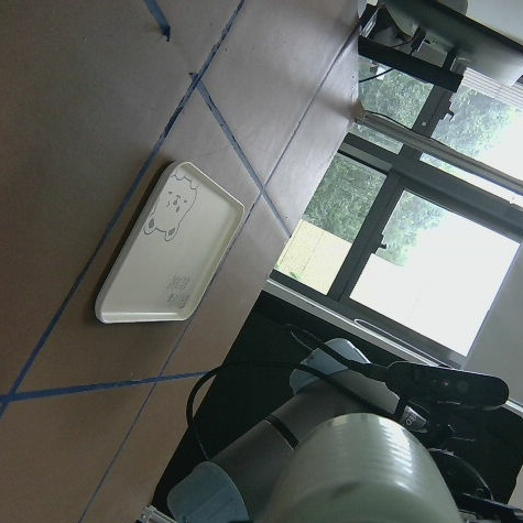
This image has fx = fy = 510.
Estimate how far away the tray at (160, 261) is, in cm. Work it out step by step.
True size ≈ 23.5 cm
Opposite edges: (136, 321), (210, 181)
Apparent size = sqrt((210 - 136)^2 + (321 - 181)^2) = 158 px
Depth = focal length * true size / apparent size = 510 * 23.5 / 158 = 75.9 cm
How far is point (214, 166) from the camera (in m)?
0.77
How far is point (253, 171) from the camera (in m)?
0.92
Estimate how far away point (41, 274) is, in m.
0.51
